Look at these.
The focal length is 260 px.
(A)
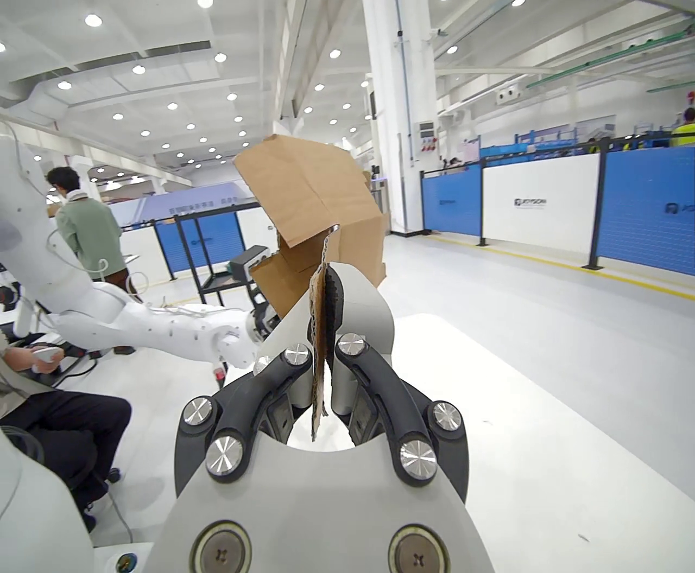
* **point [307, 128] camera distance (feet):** 19.0
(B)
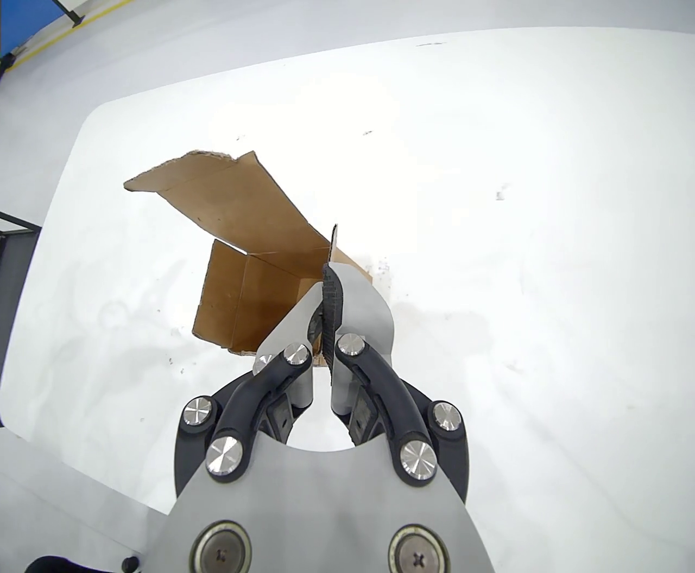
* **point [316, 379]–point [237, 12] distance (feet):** 7.1
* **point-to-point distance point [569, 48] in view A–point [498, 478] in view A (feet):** 18.8
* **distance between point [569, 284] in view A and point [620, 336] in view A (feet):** 2.6
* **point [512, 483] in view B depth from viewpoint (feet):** 0.6
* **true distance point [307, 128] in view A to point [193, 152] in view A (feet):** 8.8
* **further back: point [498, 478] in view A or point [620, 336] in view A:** point [620, 336] in view A
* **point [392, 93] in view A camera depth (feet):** 11.1
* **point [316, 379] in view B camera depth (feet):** 0.8
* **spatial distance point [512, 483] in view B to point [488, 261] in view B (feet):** 0.6
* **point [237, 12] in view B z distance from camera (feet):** 4.7
